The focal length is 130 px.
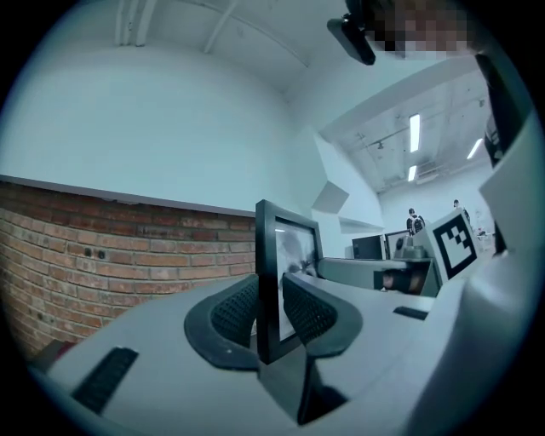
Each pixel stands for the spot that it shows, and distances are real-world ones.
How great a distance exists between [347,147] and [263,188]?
2559mm

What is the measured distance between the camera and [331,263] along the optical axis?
0.127m

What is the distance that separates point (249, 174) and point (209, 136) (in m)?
0.286

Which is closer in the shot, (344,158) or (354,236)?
(354,236)

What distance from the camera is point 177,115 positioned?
457mm

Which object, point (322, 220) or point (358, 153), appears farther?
point (358, 153)

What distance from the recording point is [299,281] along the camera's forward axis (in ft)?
0.280

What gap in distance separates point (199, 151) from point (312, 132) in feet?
2.630

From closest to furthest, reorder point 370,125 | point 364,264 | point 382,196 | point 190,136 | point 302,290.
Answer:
point 302,290, point 364,264, point 190,136, point 370,125, point 382,196

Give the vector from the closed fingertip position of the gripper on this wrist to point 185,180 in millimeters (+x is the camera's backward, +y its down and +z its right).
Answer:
(-335, -189, -345)

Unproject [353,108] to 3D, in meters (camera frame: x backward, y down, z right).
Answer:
(-0.691, -0.785, 0.612)

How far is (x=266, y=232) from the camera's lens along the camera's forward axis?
0.114 meters

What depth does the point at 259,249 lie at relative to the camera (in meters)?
0.111

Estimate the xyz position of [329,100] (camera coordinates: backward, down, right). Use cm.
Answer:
(-83.3, -98.8, 50.1)

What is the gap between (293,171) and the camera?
914 millimetres

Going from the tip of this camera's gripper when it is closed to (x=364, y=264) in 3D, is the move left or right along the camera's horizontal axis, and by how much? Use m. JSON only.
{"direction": "right", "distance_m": 0.081}

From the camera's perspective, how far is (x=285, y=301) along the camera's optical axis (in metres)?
0.096

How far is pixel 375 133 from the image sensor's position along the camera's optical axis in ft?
5.912

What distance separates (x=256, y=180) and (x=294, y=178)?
1.109 ft

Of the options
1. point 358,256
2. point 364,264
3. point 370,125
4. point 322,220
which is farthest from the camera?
point 370,125

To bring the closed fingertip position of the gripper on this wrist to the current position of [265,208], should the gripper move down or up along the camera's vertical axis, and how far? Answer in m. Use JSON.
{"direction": "up", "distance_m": 0.059}

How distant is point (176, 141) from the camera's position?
44.3cm

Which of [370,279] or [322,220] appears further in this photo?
[322,220]

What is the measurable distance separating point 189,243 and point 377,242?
5.662ft

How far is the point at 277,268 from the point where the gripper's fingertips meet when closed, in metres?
0.006

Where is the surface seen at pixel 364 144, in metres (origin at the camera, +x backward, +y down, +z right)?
(-2.107, -1.441, 1.907)

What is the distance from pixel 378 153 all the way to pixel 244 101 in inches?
123.90
